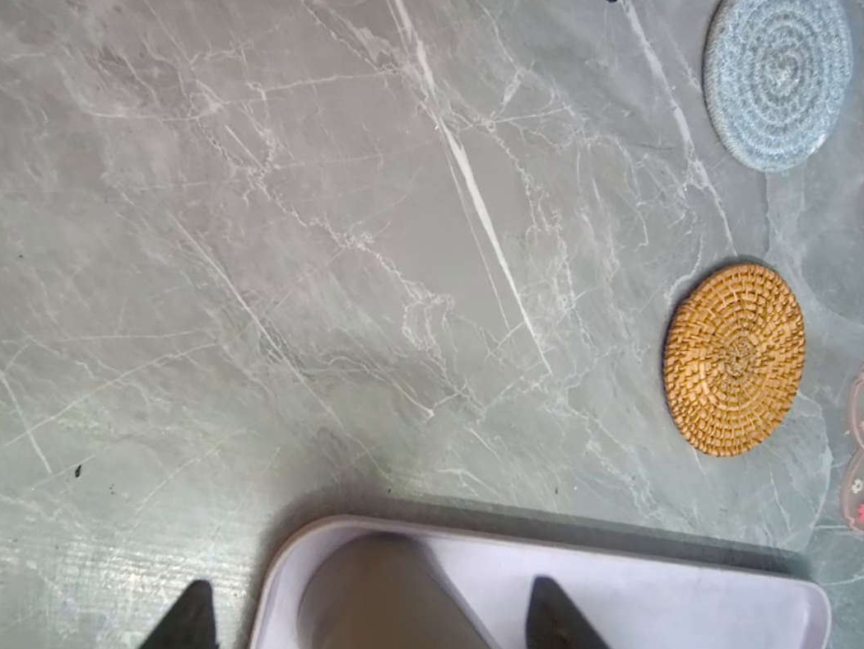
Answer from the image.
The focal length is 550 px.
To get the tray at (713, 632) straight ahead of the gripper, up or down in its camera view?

Down.

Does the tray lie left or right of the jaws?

Right.

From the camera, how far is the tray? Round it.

About 35 centimetres.

